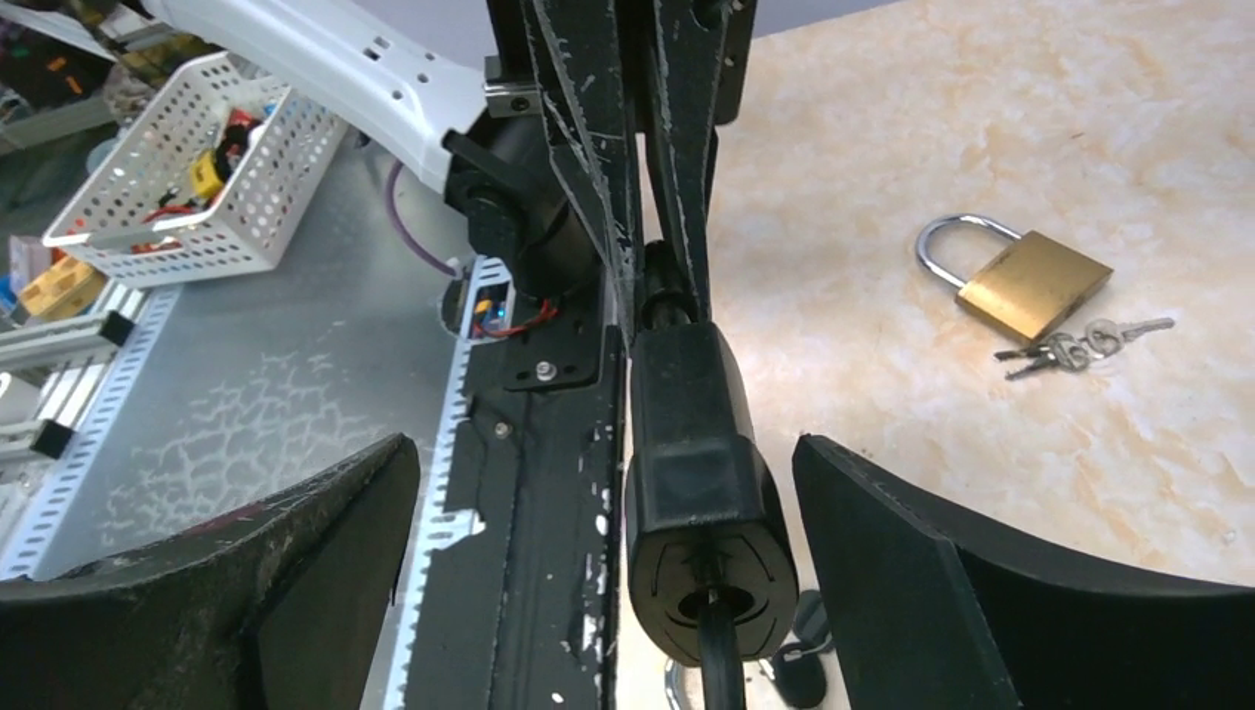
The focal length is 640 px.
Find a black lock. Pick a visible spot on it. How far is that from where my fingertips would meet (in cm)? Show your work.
Where the fingertips would meet: pixel (610, 448), depth: about 14.9 cm
Black lock: pixel (708, 536), depth: about 9.7 cm
Forward = object depth - fingertip depth = 9.7 - 14.9 = -5.2 cm
Right of the fingertips: about 1.6 cm
Down from the fingertips: about 0.6 cm
Distance = sqrt(forward^2 + right^2 + down^2) = sqrt((-5.2)^2 + 1.6^2 + 0.6^2) = 5.5 cm
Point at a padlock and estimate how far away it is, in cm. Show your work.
Position in the image: (1039, 280)
Edge pixels: (920, 232), (1075, 310)
Size in the image = sqrt((1075 - 920)^2 + (310 - 232)^2) = 174 px
True size: about 10.1 cm
Depth = focal length * true size / size in the image = 640 * 10.1 / 174 = 37.1 cm
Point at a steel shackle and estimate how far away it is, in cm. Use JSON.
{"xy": [990, 225], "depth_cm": 40.6}
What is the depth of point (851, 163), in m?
0.48
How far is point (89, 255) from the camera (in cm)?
60.6
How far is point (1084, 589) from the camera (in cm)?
6.1
